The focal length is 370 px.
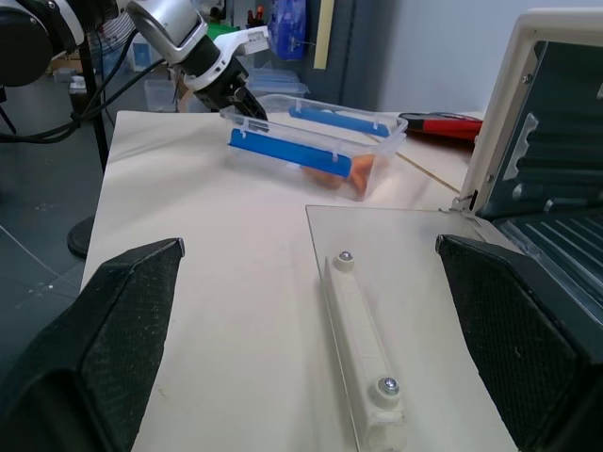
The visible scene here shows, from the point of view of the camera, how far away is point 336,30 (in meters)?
1.02

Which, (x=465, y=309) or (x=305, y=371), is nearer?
(x=465, y=309)

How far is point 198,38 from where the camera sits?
0.40m

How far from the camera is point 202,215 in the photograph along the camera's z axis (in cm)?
35.4

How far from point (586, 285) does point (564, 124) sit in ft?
0.44

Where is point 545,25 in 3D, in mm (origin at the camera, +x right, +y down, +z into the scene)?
(168, -134, 250)

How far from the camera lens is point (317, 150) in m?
0.40

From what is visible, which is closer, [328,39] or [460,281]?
[460,281]

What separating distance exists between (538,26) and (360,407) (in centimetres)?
27.4

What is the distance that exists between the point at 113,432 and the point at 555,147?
1.190 ft

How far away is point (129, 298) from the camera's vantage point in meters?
0.07

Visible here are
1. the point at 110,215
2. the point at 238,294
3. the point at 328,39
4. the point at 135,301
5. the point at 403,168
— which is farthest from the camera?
the point at 328,39

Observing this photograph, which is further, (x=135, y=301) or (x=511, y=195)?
(x=511, y=195)

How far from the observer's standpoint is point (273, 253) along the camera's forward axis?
0.31 m

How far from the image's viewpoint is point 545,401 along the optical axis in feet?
0.20

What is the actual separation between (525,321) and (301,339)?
0.17m

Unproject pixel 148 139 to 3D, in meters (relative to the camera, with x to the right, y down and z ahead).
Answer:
(-0.202, -0.116, 0.509)

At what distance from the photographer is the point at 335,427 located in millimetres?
179

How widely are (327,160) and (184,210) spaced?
0.16m

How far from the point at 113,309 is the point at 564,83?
1.124ft

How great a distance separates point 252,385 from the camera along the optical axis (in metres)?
0.20

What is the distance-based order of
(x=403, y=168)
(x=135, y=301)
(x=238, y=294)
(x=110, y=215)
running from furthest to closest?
(x=403, y=168) → (x=110, y=215) → (x=238, y=294) → (x=135, y=301)

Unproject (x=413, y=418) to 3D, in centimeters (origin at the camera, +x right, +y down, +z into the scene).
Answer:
(5.8, 9.6, 18.3)
